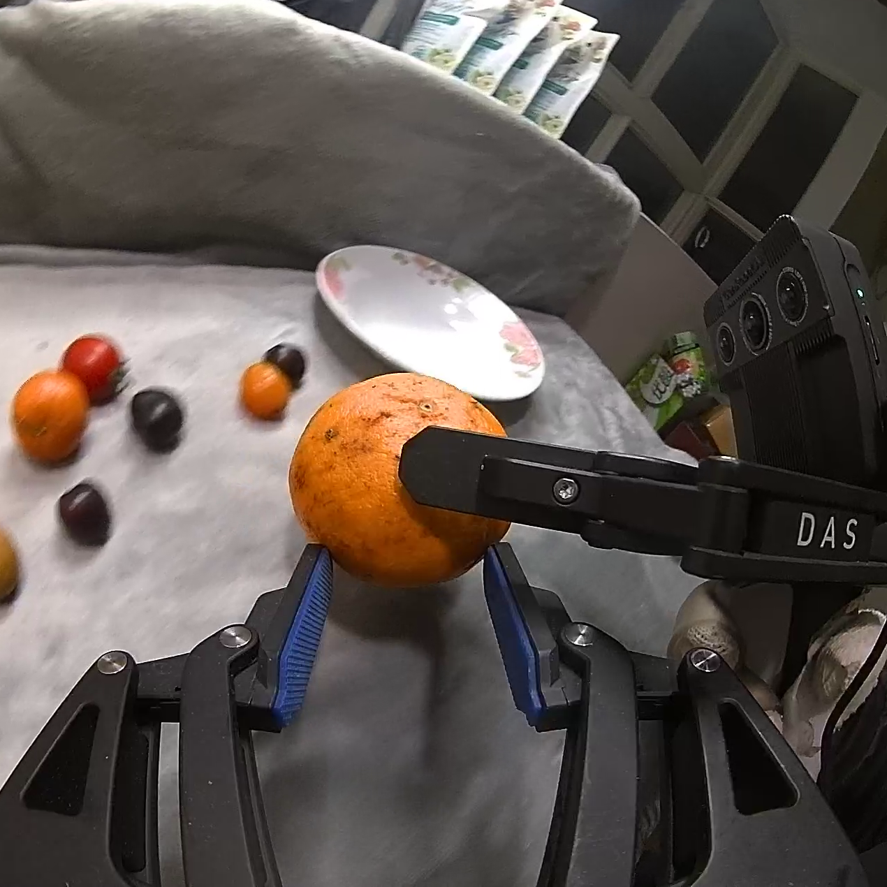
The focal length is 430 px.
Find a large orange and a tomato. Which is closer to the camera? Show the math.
Large orange: pixel (353, 503), depth ≈ 11.1 cm
Tomato: pixel (93, 358), depth ≈ 15.4 cm
Compare the depths: 11.1 < 15.4
Closer to the camera: large orange
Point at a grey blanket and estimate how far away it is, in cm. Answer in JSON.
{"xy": [395, 721], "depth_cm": 13.4}
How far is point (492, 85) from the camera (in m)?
0.385
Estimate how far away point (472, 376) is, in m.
0.306
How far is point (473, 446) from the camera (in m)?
0.097
